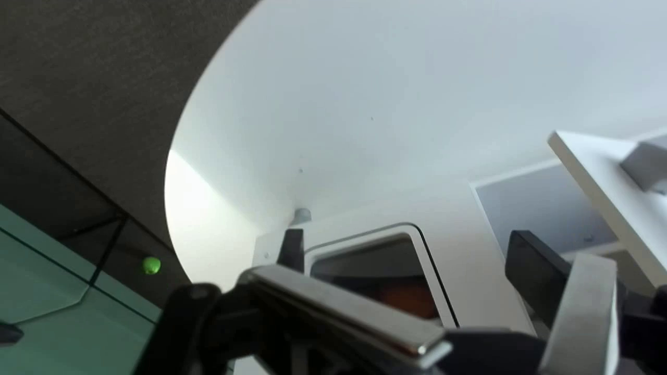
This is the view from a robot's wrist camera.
depth of the point at (x=88, y=160)
[centimetres] Answer: I'd estimate 143.8 cm.
How far from the camera would you say the dark-windowed oven door is, in centimetres? Answer: 41.3 cm from the camera.
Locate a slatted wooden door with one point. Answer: The camera can't see the slatted wooden door from here.
What is the direct line distance between the point at (x=600, y=298) and the point at (x=97, y=324), in centimetres? Answer: Estimated: 174.0 cm.
